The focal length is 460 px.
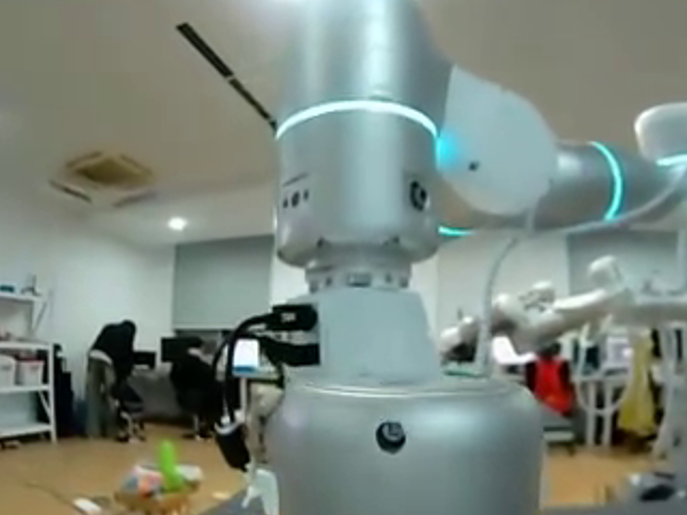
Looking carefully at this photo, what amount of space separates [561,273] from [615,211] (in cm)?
482.1

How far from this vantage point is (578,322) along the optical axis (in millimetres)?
1260

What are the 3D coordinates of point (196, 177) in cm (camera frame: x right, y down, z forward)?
(-140.7, -79.1, 415.5)

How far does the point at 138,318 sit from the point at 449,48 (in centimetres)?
492.5

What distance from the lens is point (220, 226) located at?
5.456 metres

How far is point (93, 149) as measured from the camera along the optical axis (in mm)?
3438

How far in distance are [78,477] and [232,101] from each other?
9.559 ft

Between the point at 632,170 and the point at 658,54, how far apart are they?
7.875ft

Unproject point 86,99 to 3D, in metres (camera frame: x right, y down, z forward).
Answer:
(-1.835, -1.167, 2.726)

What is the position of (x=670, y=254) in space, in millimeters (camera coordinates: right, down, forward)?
(3706, -172, 4254)

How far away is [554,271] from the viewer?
4752 mm

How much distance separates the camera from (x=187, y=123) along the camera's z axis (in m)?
3.218

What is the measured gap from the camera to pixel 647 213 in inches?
16.92

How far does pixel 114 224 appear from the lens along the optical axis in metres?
5.148

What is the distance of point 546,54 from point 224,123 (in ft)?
7.378

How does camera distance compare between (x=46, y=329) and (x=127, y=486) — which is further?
(x=46, y=329)

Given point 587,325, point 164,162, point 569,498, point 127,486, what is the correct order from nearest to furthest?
point 587,325 < point 127,486 < point 569,498 < point 164,162

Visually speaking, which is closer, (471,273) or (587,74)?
(587,74)

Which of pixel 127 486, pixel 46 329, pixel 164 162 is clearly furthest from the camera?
pixel 46 329

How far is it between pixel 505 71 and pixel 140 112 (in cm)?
248.0

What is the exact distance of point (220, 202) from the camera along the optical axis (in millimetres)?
4774

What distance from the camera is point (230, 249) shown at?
224.91 inches
